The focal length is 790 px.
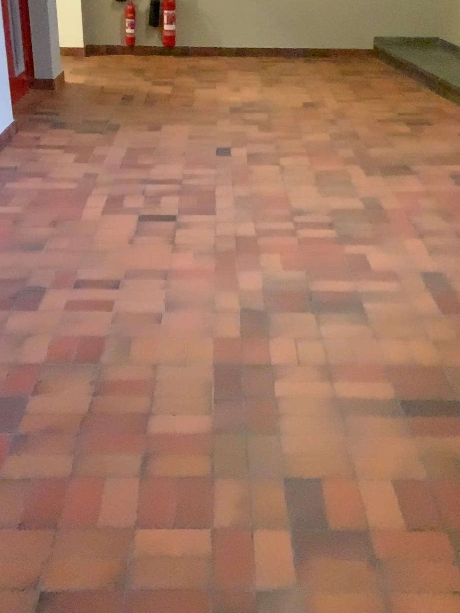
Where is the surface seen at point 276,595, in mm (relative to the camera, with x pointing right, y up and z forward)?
(109, -676, 1867)

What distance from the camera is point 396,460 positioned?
91.6 inches

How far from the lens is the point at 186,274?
3471 millimetres

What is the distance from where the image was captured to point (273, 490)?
220 centimetres

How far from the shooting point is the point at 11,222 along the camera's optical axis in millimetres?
3982

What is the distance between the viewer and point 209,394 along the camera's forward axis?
264cm

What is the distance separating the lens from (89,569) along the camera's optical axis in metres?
1.93

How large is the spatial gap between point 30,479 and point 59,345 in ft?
2.52

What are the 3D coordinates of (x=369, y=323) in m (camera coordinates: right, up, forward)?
(0.55, -0.06, 3.10)

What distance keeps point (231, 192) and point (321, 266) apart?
1.08 meters

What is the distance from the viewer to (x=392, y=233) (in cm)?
396

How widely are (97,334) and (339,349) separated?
0.91 metres

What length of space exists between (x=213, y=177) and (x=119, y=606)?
321cm

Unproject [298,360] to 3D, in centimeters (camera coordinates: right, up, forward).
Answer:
(25, -19, 283)

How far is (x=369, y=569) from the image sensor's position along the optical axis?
1944 millimetres

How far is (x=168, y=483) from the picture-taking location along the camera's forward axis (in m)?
2.23
